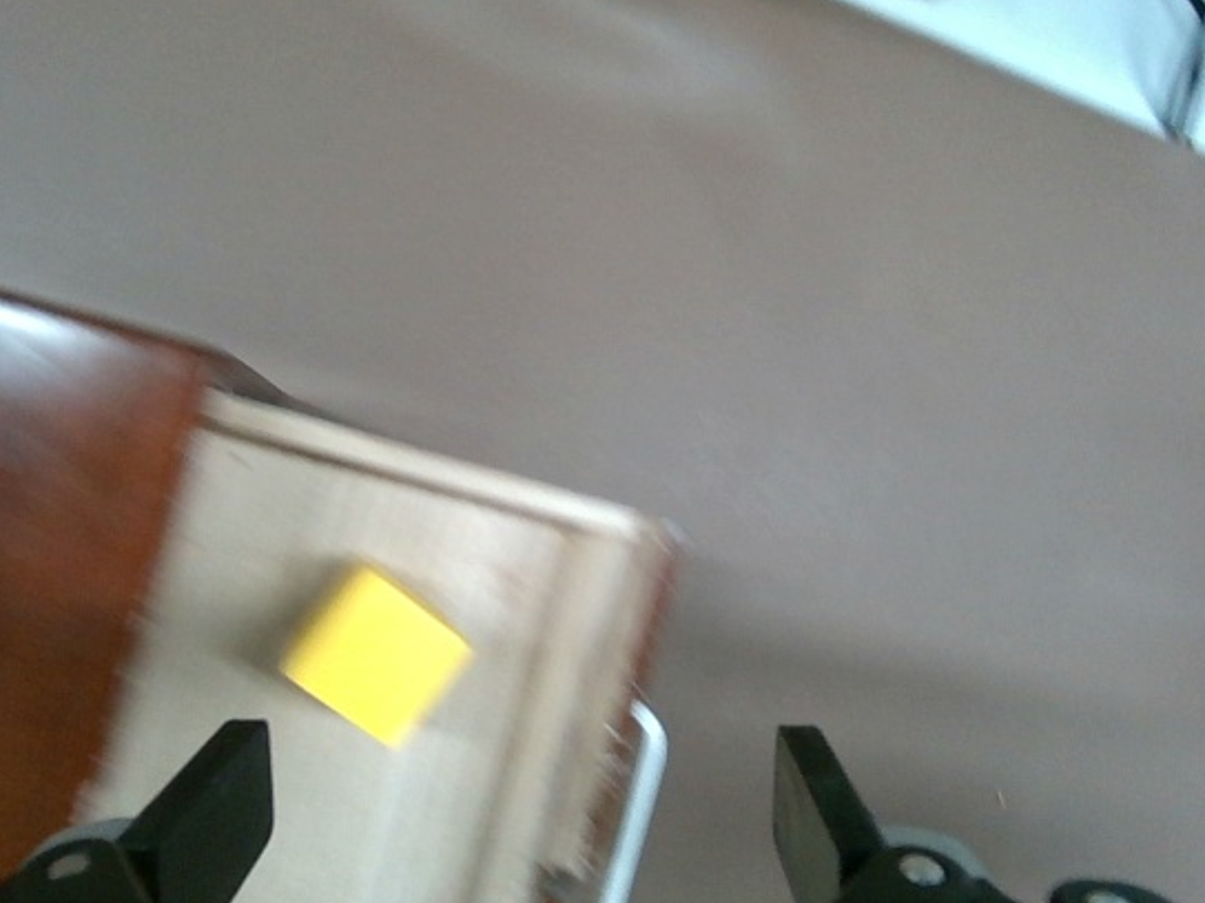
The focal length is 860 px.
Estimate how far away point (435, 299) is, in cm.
49.6
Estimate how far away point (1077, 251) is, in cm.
59.6
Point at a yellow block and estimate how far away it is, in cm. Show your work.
Pixel: (375, 656)
Edges: (337, 710), (415, 600)
Size in pixels = √((415 - 337)² + (710 - 600)²) = 135 px
True size ≈ 5.4 cm
Depth = focal length × true size / size in pixels = 860 × 5.4 / 135 = 34.4 cm
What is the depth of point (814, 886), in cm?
12.4
